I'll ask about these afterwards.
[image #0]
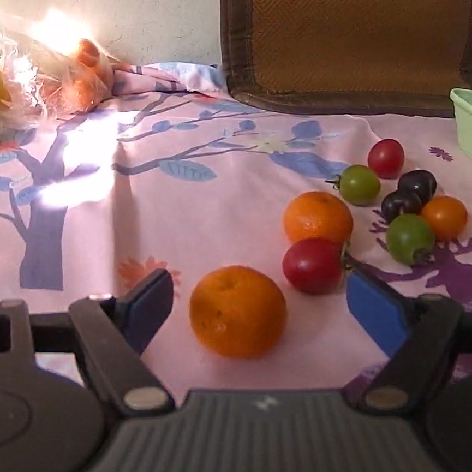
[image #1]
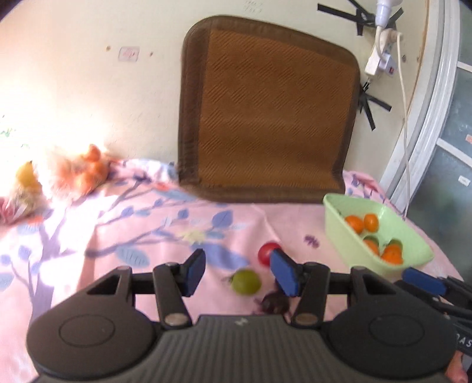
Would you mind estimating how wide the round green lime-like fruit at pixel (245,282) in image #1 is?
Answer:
0.028 meters
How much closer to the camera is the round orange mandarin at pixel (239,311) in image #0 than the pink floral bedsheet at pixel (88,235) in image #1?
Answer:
0.050 meters
